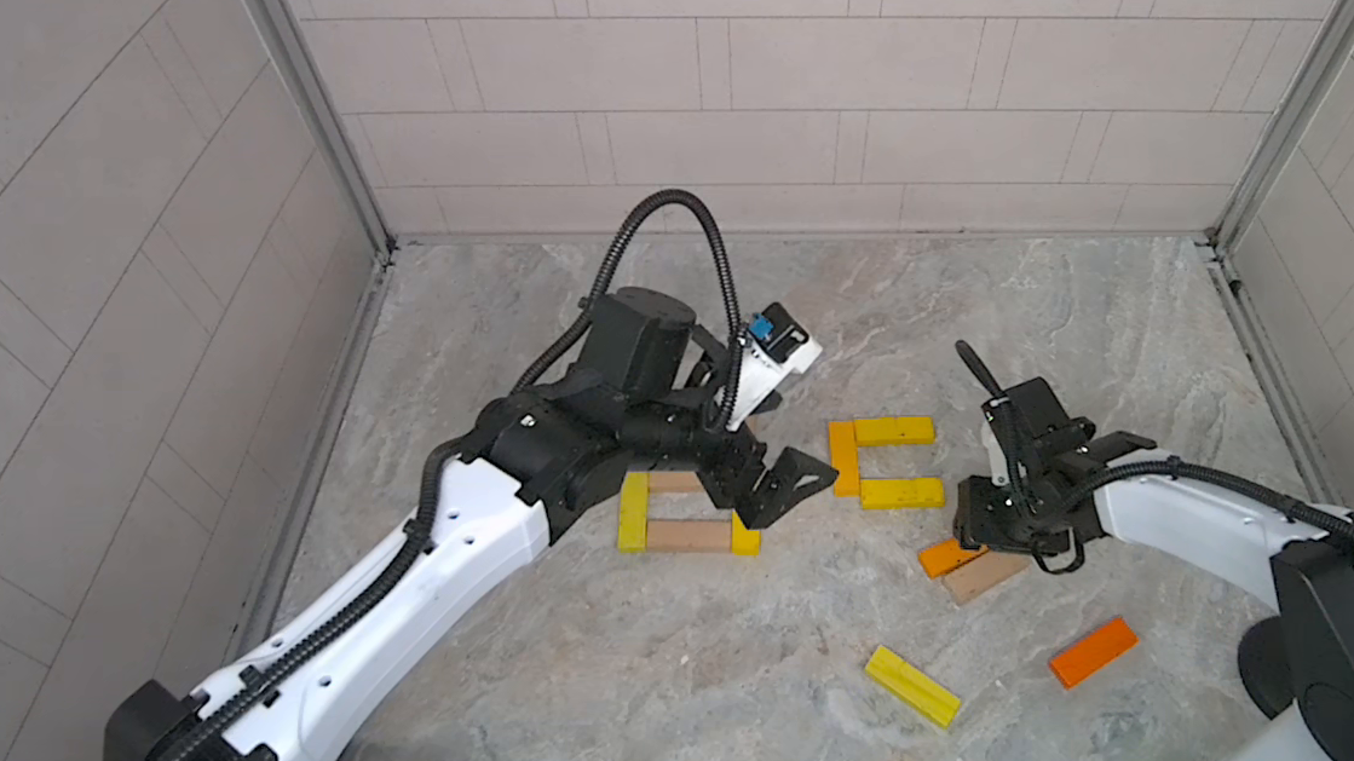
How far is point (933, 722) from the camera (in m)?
0.816
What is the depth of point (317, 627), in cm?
43.8
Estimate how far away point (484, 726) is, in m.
0.823
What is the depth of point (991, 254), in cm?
122.2
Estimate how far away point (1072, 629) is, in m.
0.891
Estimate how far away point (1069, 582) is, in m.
0.913
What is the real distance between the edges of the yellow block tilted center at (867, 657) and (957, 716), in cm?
9.5
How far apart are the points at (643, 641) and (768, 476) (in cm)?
34.2
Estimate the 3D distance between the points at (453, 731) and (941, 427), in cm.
59.2
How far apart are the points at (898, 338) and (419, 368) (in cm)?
59.4
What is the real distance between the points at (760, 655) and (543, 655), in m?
0.211
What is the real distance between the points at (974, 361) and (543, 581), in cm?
49.1
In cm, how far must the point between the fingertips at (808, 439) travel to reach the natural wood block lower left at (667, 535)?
28.7
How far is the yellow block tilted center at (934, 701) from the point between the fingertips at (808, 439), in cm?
29.4
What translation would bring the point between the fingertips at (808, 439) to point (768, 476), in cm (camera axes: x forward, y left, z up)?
-9.1, 3.3, -1.3
